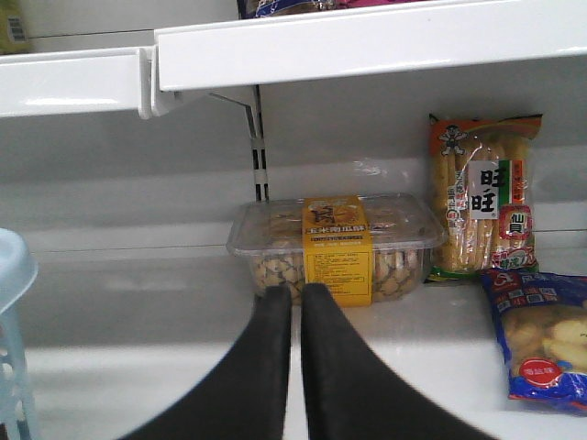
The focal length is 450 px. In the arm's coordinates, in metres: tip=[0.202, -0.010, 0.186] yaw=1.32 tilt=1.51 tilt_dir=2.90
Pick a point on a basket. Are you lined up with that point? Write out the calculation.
Basket: pixel (10, 276)
Going straight down, the gripper lands at: (295, 319)
Gap right in the picture ≈ -0.147 m
Gap up in the picture ≈ 0.100 m
Picture right, in the arm's axes = (cos(yaw), sin(yaw)) = (cos(1.32), sin(1.32)) = (0.248, 0.969)
Picture up, in the arm's axes = (-sin(yaw), cos(yaw)) = (-0.969, 0.248)
Move = gap right × picture right + gap up × picture up = -0.147 × (0.248, 0.969) + 0.100 × (-0.969, 0.248) = (-0.133, -0.118) m
Goal = tip + move = (0.202, -0.010) + (-0.133, -0.118) = (0.069, -0.128) m
Length of the move = √((-0.133)² + (-0.118)²) = 0.178 m
Lined up (within 0.02 m)? 0.178 ≥ 0.02, so no
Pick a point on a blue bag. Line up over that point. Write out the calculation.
Blue bag: pixel (546, 335)
Going straight down, the gripper lands at: (295, 319)
Gap right in the picture ≈ 0.210 m
Gap up in the picture ≈ 0.221 m (measured parallel to the ground, though from here the point appears below the landing spot)
Picture right, in the arm's axes = (cos(yaw), sin(yaw)) = (cos(1.32), sin(1.32)) = (0.248, 0.969)
Picture up, in the arm's axes = (-sin(yaw), cos(yaw)) = (-0.969, 0.248)
Move = gap right × picture right + gap up × picture up = 0.210 × (0.248, 0.969) + 0.221 × (-0.969, 0.248) = (-0.162, 0.258) m
Goal = tip + move = (0.202, -0.010) + (-0.162, 0.258) = (0.040, 0.248) m
Length of the move = √((-0.162)² + 0.258²) = 0.305 m
Already lined up (within 0.02 m)? 0.305 ≥ 0.02, so no
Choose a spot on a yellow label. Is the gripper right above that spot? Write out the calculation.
Yellow label: pixel (335, 242)
Going straight down, the gripper lands at: (295, 319)
Gap right in the picture ≈ 0.035 m
Gap up in the picture ≈ 0.323 m
Picture right, in the arm's axes = (cos(yaw), sin(yaw)) = (cos(1.32), sin(1.32)) = (0.248, 0.969)
Picture up, in the arm's axes = (-sin(yaw), cos(yaw)) = (-0.969, 0.248)
Move = gap right × picture right + gap up × picture up = 0.035 × (0.248, 0.969) + 0.323 × (-0.969, 0.248) = (-0.304, 0.114) m
Goal = tip + move = (0.202, -0.010) + (-0.304, 0.114) = (-0.102, 0.104) m
Length of the move = √((-0.304)² + 0.114²) = 0.325 m
Lined up (within 0.02 m)? 0.325 ≥ 0.02, so no
